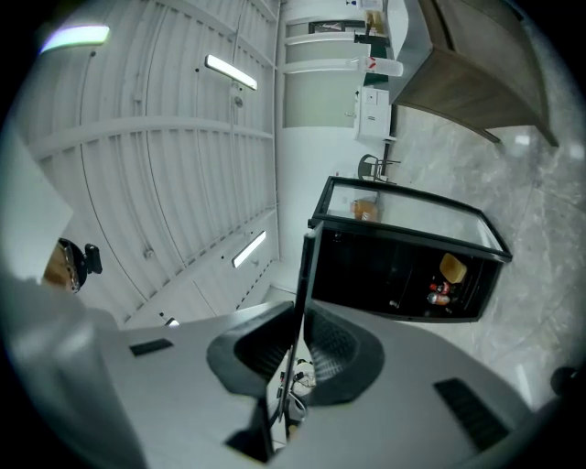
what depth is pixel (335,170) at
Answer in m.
2.97 meters
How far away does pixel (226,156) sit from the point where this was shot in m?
2.05 meters
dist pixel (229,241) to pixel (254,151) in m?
1.99 meters
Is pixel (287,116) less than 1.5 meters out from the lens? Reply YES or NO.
NO
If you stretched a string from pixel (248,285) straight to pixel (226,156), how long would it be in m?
3.05 meters
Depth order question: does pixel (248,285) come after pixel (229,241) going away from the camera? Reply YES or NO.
YES
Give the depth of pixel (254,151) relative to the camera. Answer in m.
2.70 meters
